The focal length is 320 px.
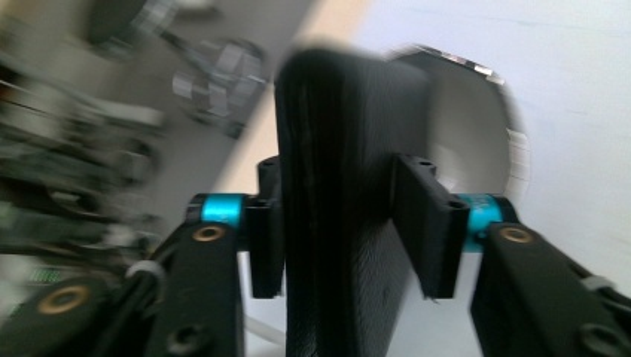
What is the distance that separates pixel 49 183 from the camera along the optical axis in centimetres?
127.3

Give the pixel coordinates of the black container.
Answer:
[338,186]

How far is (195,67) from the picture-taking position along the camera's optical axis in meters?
1.16

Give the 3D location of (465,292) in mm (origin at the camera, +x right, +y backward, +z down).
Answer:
(111, -238, 84)

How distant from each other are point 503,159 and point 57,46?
5.926 ft

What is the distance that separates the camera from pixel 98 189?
1420 millimetres

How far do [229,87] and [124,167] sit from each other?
0.63 m

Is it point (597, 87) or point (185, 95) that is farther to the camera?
point (185, 95)

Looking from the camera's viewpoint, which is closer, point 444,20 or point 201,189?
point 444,20

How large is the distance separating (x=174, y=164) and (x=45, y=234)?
19.80 inches

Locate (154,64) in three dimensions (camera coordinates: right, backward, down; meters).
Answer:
(-0.785, -1.560, -0.554)

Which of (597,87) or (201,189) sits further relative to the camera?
(201,189)

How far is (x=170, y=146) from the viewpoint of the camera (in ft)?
4.49

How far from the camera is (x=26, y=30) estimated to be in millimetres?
1290

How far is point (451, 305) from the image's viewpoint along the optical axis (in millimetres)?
239

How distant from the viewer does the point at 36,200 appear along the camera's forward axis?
1.17m

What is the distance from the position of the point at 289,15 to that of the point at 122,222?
1090mm

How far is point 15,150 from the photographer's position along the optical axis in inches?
45.60
